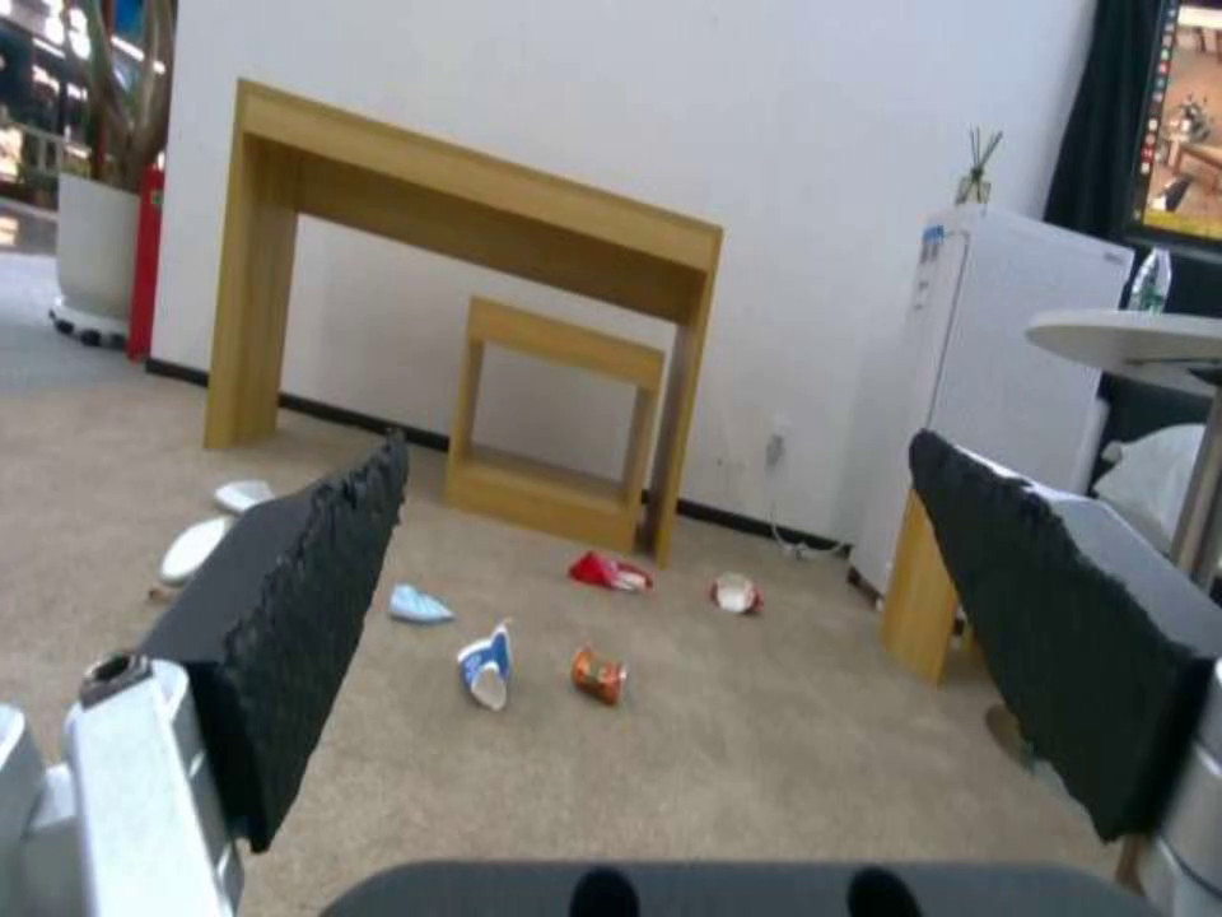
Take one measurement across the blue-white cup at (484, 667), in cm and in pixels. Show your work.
True span ≈ 8.5 cm
Endpoints: (459, 670), (510, 665)
Span in the image = √((510 - 459)² + (670 - 665)²) = 51 px
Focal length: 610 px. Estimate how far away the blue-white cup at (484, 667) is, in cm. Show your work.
Depth = focal length × true span / span in the image = 610 × 8.5 / 51 = 101.7 cm
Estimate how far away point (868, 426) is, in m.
2.480
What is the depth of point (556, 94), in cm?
225.1
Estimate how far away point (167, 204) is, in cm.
216.8
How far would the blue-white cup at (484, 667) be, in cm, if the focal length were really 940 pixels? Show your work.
Depth = focal length × true span / span in the image = 940 × 8.5 / 51 = 156.7 cm
